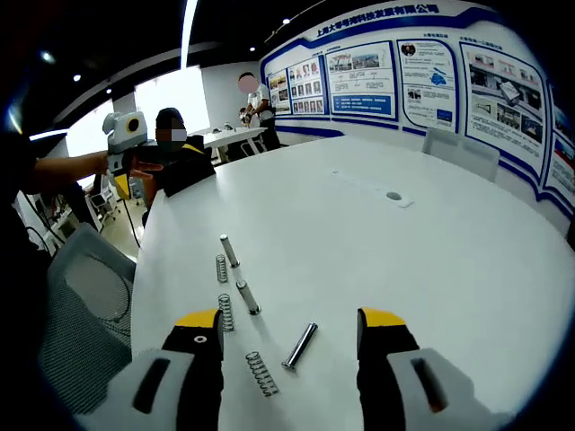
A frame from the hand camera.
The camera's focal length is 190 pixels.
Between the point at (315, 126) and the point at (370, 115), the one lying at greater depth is the point at (315, 126).
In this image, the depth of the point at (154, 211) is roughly 1.7 ft.
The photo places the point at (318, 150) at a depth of 2.7 ft.
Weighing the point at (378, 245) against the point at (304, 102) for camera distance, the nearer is the point at (378, 245).
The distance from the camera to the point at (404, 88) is 4.6 ft.
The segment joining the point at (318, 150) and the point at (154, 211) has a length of 2.4 ft.
